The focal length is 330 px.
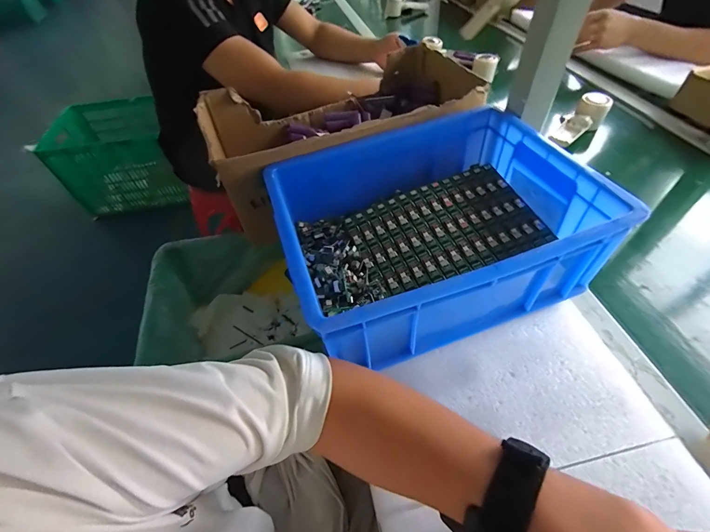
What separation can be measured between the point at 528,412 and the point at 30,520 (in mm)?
356

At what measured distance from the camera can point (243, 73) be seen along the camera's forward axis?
78.6 cm

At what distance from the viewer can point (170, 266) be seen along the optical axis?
1059 mm

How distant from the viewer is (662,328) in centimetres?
41.8

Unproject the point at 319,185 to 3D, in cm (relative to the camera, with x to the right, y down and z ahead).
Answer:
(-5.0, -11.2, 46.3)

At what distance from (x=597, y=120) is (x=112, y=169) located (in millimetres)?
2028

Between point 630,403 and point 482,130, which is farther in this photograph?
point 482,130

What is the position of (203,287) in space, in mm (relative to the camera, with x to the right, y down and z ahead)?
(-519, 74, 1130)

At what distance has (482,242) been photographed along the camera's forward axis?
39.3 cm

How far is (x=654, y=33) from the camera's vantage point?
789 millimetres

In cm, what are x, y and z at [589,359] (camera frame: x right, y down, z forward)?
(24.9, 9.9, 35.1)

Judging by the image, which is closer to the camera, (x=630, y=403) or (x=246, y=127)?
(x=630, y=403)

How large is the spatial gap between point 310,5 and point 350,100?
1.112 metres

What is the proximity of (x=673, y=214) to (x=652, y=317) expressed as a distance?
452mm

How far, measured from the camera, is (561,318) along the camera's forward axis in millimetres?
382

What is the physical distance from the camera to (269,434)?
0.669 feet

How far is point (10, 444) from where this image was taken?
0.441 ft

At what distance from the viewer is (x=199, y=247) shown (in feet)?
3.468

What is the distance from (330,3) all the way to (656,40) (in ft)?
3.986

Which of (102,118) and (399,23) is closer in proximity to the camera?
(399,23)

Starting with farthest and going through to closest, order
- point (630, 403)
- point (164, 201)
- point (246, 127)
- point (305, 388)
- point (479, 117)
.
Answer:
point (164, 201), point (246, 127), point (479, 117), point (630, 403), point (305, 388)

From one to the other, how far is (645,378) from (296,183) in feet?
1.542

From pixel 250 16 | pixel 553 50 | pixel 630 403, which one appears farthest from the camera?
pixel 250 16
